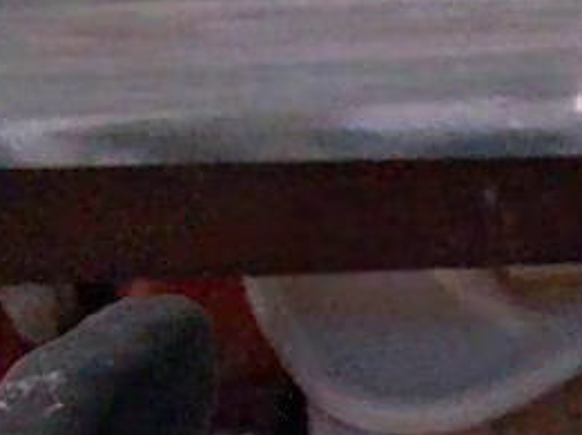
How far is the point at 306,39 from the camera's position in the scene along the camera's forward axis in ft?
1.537

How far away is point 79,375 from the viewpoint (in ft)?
0.257

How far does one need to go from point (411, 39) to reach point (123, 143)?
6.60 inches

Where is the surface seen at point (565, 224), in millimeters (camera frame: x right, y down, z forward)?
(135, 3, 437)

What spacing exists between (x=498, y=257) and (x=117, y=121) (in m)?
0.193

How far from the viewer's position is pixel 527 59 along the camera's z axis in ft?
1.449

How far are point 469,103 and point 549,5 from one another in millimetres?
166

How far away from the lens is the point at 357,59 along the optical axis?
442 millimetres

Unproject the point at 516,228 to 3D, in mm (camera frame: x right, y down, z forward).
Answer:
(110, 5, 438)

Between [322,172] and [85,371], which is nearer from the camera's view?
[85,371]

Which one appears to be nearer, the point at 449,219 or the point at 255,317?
the point at 449,219

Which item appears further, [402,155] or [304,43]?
[304,43]

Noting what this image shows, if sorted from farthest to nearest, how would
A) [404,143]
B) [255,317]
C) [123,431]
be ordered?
[255,317] → [404,143] → [123,431]

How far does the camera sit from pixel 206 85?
41.4 centimetres

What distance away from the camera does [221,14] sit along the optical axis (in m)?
0.506

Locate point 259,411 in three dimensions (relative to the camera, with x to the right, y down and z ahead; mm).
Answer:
(-34, 221, 1039)

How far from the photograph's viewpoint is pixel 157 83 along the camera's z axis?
417 mm

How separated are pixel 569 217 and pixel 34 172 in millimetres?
244

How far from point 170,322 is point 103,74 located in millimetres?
348

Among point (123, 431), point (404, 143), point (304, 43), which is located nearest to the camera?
point (123, 431)

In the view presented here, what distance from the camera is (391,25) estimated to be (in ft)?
1.597

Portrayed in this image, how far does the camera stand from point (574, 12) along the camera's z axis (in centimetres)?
51.0

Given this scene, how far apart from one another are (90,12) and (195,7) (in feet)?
0.175
